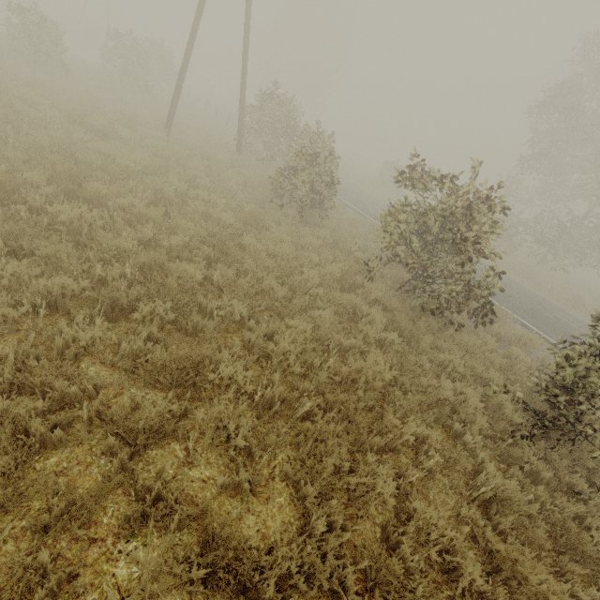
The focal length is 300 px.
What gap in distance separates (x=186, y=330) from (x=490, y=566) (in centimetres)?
443

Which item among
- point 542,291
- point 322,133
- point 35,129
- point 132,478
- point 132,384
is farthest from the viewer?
point 542,291

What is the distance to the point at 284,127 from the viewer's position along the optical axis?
1512cm

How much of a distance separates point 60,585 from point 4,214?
5.22m

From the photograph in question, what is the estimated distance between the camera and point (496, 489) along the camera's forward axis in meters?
3.91

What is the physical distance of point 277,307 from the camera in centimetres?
598

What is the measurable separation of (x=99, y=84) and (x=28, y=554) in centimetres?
2152

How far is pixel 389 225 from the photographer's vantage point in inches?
284

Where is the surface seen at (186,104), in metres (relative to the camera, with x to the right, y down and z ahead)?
(-9.34, -16.03, 24.61)

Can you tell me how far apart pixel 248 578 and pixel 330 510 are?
95cm

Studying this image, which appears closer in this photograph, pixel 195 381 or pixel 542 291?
pixel 195 381

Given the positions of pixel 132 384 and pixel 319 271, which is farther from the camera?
pixel 319 271

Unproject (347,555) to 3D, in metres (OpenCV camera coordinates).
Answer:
(0.46, 2.48, 2.91)

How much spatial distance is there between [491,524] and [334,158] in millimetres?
13401

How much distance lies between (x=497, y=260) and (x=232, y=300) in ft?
65.1

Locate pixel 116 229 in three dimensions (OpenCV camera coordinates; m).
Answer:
(-3.49, -1.35, 5.72)

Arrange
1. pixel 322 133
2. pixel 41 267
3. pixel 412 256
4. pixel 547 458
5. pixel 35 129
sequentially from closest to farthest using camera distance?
pixel 41 267 → pixel 547 458 → pixel 412 256 → pixel 35 129 → pixel 322 133

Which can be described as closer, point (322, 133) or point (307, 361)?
point (307, 361)

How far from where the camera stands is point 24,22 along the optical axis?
13.9 meters

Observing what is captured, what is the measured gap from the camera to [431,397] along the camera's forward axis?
500 cm

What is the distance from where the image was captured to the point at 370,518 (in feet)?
10.8
